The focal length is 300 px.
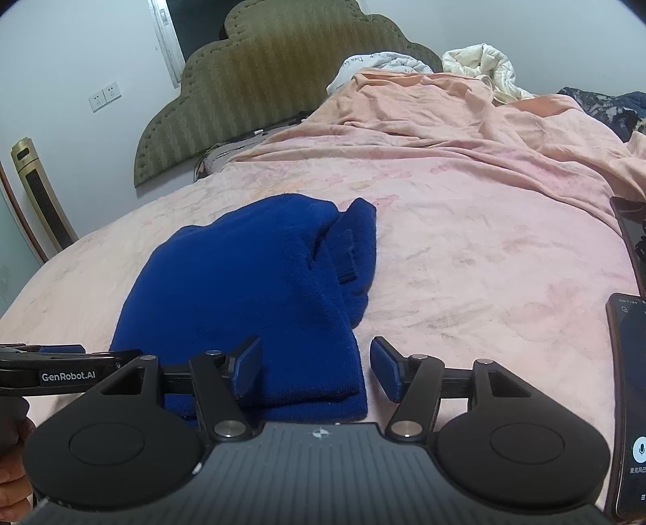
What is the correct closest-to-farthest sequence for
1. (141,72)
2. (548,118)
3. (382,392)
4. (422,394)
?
(422,394)
(382,392)
(548,118)
(141,72)

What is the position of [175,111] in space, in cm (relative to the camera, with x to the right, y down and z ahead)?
(-71.0, -78.8, 121.3)

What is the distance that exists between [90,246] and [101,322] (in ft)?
1.45

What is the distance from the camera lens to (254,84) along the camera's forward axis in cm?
130.6

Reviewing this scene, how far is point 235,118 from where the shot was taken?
53.55 inches

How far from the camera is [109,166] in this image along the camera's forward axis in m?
1.20

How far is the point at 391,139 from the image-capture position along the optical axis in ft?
1.48

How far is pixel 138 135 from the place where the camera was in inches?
47.63

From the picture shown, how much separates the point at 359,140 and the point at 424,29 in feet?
6.20

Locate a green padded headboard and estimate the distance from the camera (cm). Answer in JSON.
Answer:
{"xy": [282, 88], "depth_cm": 137.7}

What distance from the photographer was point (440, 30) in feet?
5.01

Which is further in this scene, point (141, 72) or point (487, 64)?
point (141, 72)

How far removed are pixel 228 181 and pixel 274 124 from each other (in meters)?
1.03

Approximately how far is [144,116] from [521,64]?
2173 millimetres

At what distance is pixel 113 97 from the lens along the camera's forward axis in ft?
3.47

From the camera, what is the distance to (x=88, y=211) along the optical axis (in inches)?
48.71

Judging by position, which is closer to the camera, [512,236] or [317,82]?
[512,236]

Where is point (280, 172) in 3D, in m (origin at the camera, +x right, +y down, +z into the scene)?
(-0.072, -0.182, 0.534)
